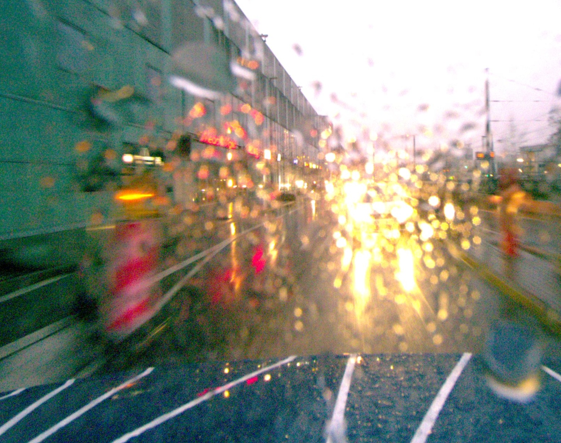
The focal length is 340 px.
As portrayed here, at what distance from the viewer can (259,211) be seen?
2230cm

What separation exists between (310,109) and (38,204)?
5929cm

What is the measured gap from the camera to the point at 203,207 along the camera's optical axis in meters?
24.7

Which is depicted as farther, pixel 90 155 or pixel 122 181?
pixel 122 181

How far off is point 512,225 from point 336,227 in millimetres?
7734

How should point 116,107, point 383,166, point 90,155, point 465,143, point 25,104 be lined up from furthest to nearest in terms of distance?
point 465,143
point 116,107
point 90,155
point 25,104
point 383,166

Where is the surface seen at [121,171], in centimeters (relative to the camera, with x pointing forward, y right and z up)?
(1729, -691, 237)

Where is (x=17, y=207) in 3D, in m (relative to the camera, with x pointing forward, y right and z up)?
(13.00, -8.12, 0.57)

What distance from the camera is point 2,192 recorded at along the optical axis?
12521 millimetres

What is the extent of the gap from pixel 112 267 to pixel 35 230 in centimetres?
1161

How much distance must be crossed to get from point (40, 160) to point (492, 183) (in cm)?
2216

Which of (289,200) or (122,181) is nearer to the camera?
(122,181)

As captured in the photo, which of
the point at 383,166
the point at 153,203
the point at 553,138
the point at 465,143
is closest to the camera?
the point at 383,166

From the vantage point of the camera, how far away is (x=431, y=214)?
37.9 ft

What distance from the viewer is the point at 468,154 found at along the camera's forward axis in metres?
27.5

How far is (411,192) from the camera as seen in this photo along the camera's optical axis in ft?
54.5

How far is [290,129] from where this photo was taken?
49.7m

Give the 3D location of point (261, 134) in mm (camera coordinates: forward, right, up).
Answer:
(36639, -1625, 9334)

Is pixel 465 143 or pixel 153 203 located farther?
pixel 465 143

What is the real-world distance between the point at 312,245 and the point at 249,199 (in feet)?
78.6

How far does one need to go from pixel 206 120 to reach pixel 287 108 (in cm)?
2545

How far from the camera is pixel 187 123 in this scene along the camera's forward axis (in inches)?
880

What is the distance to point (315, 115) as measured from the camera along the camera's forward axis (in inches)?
2865
